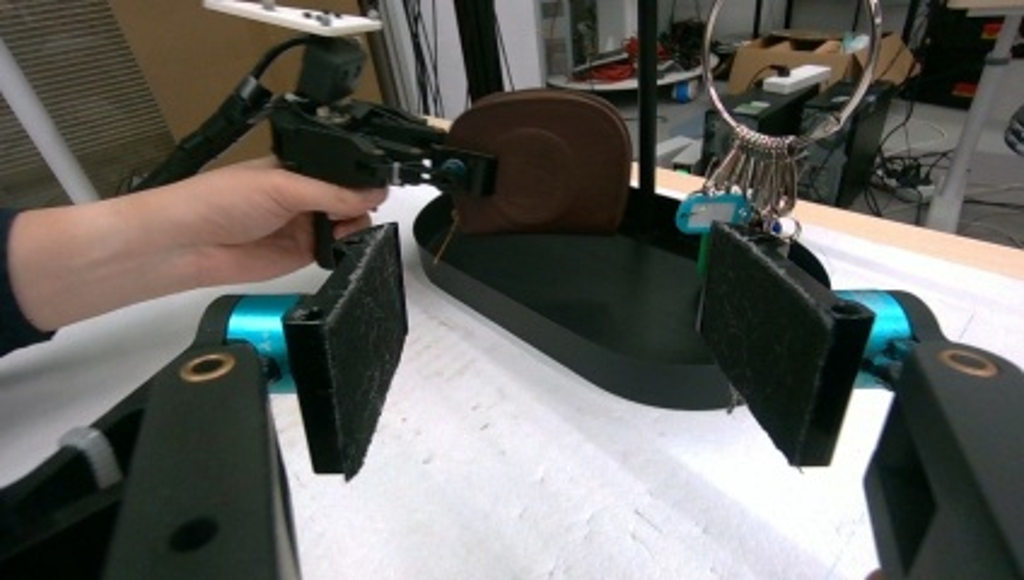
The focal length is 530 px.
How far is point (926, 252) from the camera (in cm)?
34.7
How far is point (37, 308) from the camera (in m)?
0.29
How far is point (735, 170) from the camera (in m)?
0.27
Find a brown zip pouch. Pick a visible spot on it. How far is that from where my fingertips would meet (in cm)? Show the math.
Where the fingertips would meet: pixel (553, 320), depth ≈ 11.2 cm
Brown zip pouch: pixel (551, 134), depth ≈ 28.9 cm
Forward = object depth − fingertip depth = 28.9 − 11.2 = 17.7 cm
Right of the fingertips ≈ 1.3 cm
Down from the fingertips ≈ -9.2 cm
Total distance = √(forward² + right² + down²) = √(17.7² + 1.3² + (-9.2)²) = 20.0 cm
